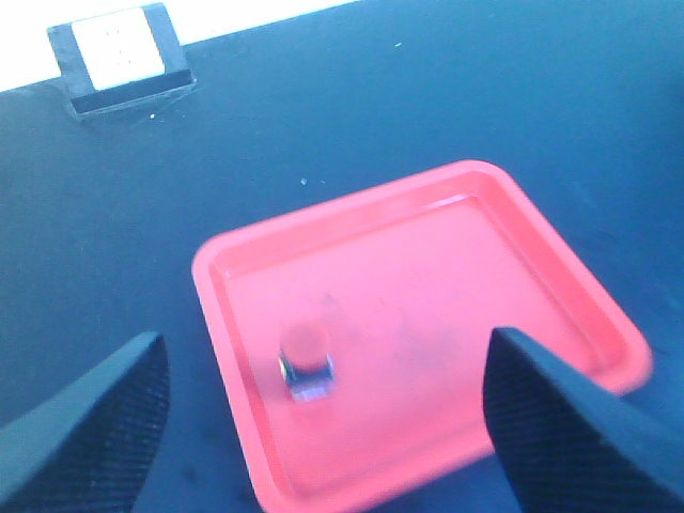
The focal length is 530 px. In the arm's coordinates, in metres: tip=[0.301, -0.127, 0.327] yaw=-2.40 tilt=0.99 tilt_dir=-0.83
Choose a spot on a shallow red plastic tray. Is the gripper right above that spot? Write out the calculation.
Shallow red plastic tray: pixel (407, 267)
Where the gripper would land: below the image
Offset right in the image ≈ 0.081 m
Offset up in the image ≈ 0.223 m
Image right, in the arm's axes = (cos(yaw), sin(yaw)) = (cos(-2.40), sin(-2.40)) = (-0.737, -0.675)
Image up, in the arm's axes = (-sin(yaw), cos(yaw)) = (0.675, -0.737)
Move = offset right · image right + offset up · image up = 0.081 · (-0.737, -0.675) + 0.223 · (0.675, -0.737) = (0.091, -0.219) m
New position = tip + move = (0.301, -0.127) + (0.091, -0.219) = (0.392, -0.346) m
Distance to move = √(0.091² + (-0.219)²) = 0.237 m
Lined up (within 0.02 m)? 0.237 ≥ 0.02, so no
